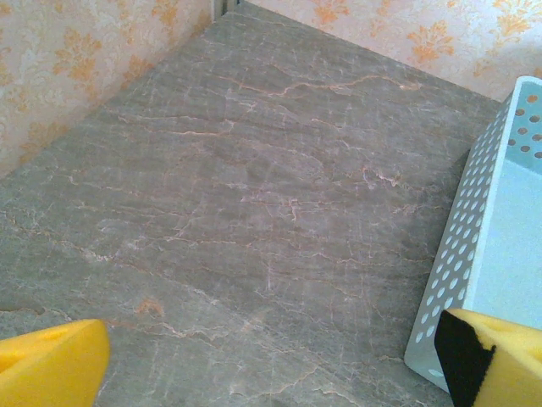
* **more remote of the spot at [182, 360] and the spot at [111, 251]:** spot at [111, 251]
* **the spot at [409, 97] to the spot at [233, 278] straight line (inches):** 12
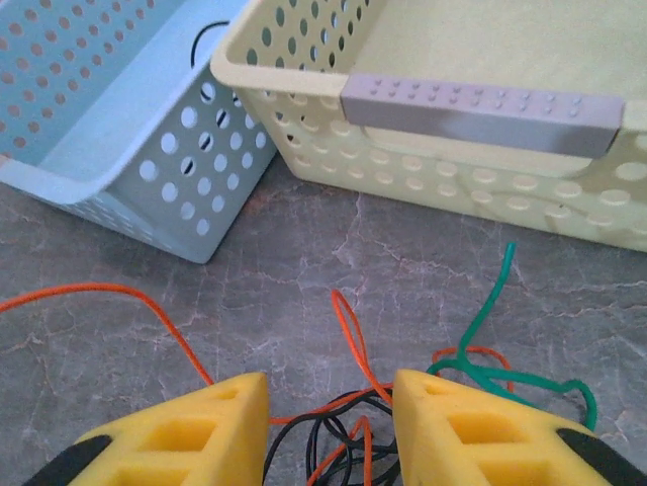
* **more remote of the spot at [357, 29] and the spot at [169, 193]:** spot at [357, 29]
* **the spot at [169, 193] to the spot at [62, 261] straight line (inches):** 5
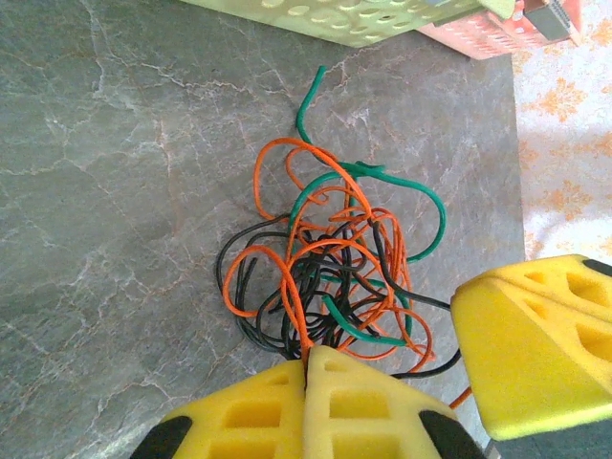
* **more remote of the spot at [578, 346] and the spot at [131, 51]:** spot at [131, 51]
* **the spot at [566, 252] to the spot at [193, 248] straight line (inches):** 24
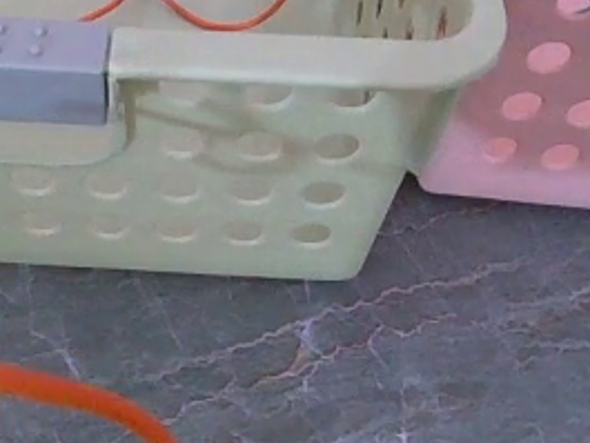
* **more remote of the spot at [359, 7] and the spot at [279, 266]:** spot at [359, 7]
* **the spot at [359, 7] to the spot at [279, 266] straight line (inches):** 3
